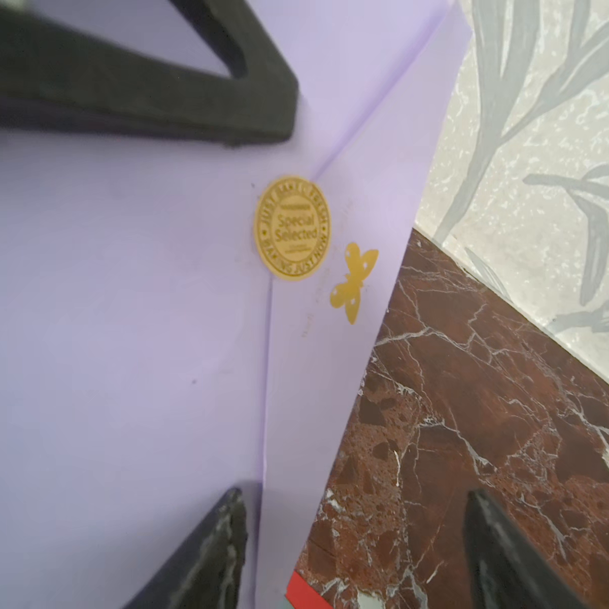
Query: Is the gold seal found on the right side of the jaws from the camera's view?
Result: no
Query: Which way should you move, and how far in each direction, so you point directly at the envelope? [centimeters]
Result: left: 4.7 / up: 4.8
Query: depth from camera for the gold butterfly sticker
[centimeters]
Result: 10.4
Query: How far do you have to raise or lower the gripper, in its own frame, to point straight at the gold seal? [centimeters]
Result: up: 6.6
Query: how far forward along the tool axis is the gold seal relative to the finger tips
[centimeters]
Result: 2.5
